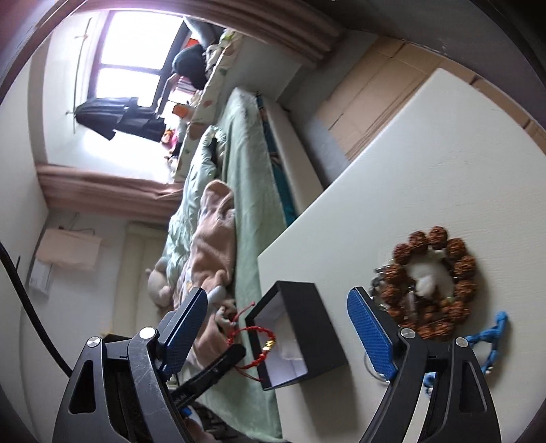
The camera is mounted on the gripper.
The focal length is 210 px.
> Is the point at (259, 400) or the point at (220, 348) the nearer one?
The point at (259, 400).
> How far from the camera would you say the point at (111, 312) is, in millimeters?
1627 millimeters.
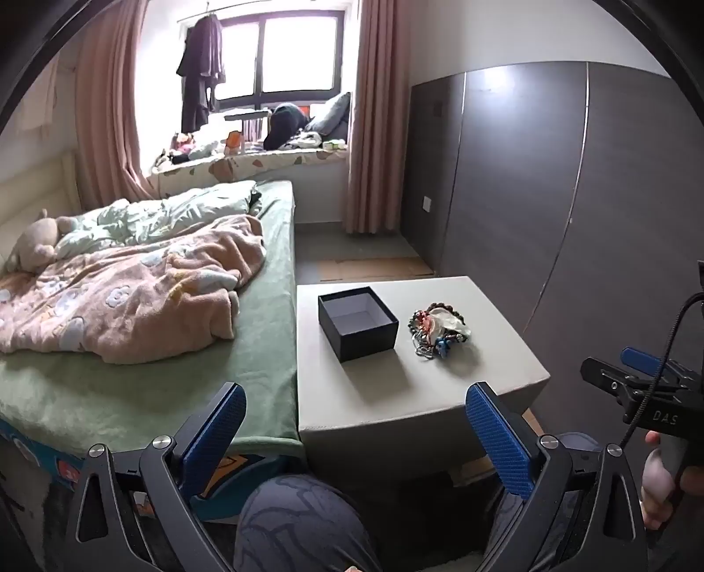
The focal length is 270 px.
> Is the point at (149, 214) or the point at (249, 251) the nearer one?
The point at (249, 251).
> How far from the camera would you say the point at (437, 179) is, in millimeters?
1357 millimeters.
